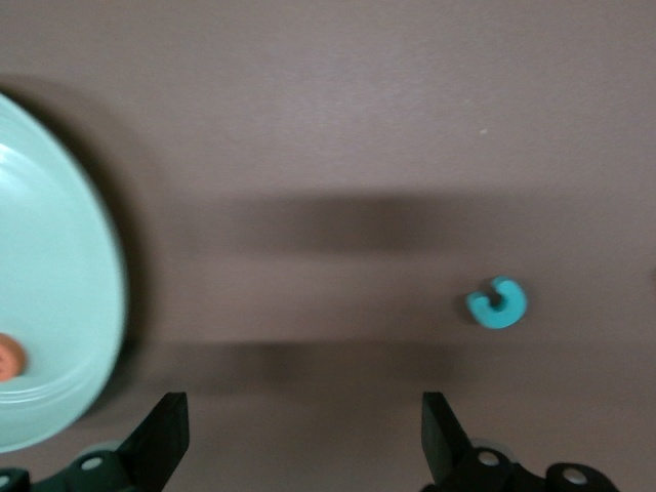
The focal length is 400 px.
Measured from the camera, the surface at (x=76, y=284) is 8.1 inches away.
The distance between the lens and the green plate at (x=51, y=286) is 8.2 inches.
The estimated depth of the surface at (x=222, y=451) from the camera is 9.0 inches.
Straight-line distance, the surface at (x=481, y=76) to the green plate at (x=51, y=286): 9.4 inches.
